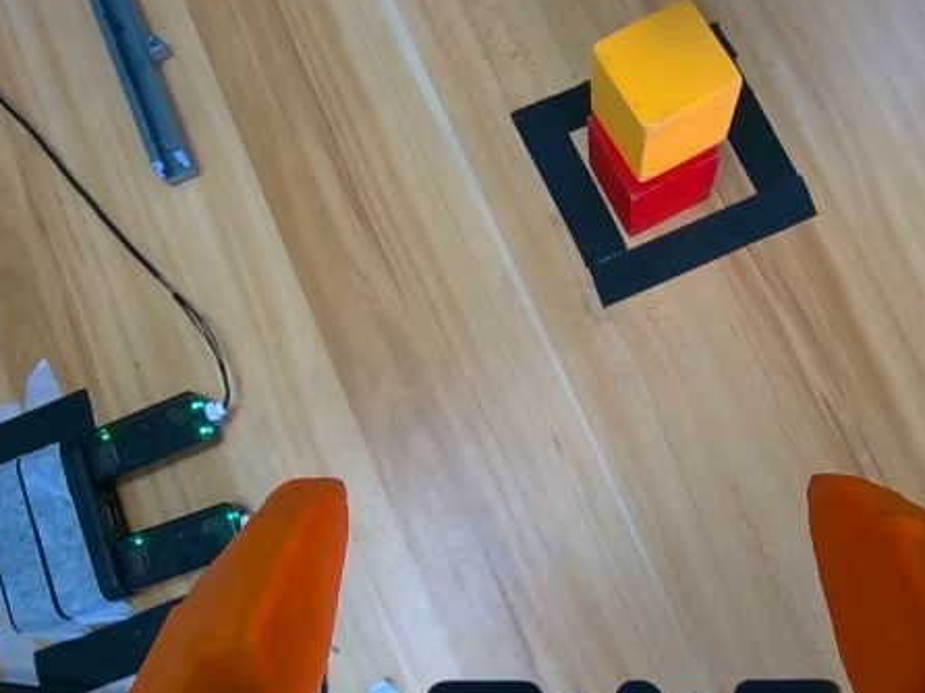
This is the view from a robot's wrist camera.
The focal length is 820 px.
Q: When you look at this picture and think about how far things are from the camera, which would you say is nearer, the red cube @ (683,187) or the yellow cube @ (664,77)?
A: The yellow cube is closest.
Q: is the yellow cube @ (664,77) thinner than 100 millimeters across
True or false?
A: True
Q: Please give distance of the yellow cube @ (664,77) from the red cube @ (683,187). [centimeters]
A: Approximately 5.8 centimeters.
